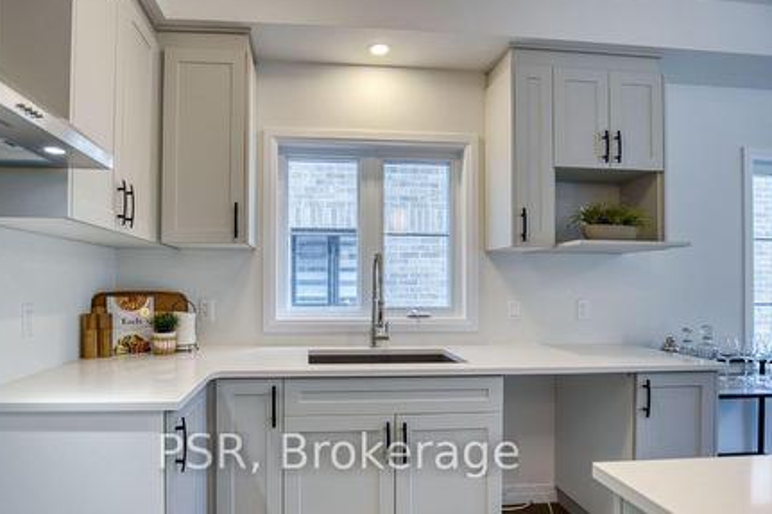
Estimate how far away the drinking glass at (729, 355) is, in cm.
283.0
